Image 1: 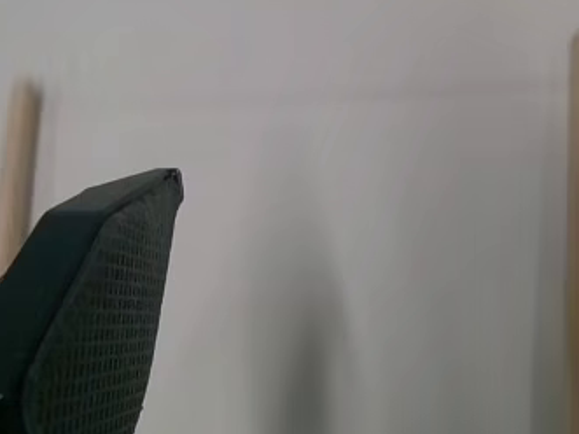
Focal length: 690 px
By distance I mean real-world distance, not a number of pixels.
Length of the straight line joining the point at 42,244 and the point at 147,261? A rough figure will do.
18 mm

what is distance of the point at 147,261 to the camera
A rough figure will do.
90 mm

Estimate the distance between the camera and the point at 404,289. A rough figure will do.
168 mm

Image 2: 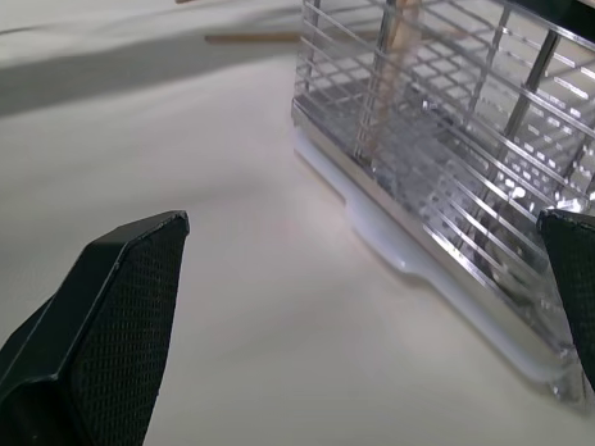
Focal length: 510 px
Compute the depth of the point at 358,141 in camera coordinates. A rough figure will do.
258 mm

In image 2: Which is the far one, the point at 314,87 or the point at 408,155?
the point at 314,87

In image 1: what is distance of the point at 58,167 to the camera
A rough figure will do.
215 mm

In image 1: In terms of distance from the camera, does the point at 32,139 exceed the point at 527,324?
yes

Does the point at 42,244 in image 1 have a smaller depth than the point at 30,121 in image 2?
yes

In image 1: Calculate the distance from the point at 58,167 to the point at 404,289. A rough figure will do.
113 mm

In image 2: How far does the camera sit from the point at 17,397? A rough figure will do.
55 mm

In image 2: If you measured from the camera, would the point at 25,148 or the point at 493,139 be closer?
the point at 493,139

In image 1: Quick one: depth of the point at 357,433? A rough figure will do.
146 mm

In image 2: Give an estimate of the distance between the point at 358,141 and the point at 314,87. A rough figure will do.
43 mm

